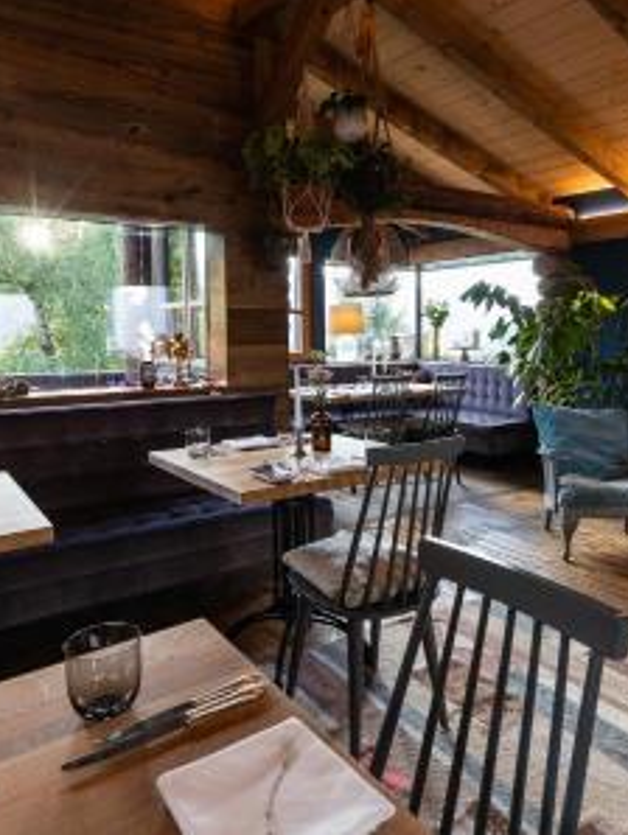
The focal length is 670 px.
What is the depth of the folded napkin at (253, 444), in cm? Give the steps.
Edge pixels: (218, 446), (280, 443)
Actual span across the view ≈ 29.6 cm
Span in the image = √((280 − 218)² + (446 − 443)²) = 62 px
Depth = focal length × actual span ÷ span in the image = 670 × 29.6 ÷ 62 = 319.9 cm
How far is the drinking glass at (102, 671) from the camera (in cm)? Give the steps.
Edge pixels: (101, 622), (100, 721)
Actual span across the view ≈ 15.5 cm
Span in the image = √((101 − 100)² + (721 − 622)²) = 99 px
Depth = focal length × actual span ÷ span in the image = 670 × 15.5 ÷ 99 = 104.9 cm
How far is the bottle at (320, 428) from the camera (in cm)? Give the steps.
Edge pixels: (320, 402), (320, 454)
Actual span across the view ≈ 23.0 cm
Span in the image = 454 − 402 = 52 px
Depth = focal length × actual span ÷ span in the image = 670 × 23.0 ÷ 52 = 296.3 cm
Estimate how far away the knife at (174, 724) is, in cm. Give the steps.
Edge pixels: (61, 770), (266, 684)
Actual span across the view ≈ 34.0 cm
Span in the image = √((266 − 61)² + (770 − 684)²) = 222 px
Depth = focal length × actual span ÷ span in the image = 670 × 34.0 ÷ 222 = 102.6 cm
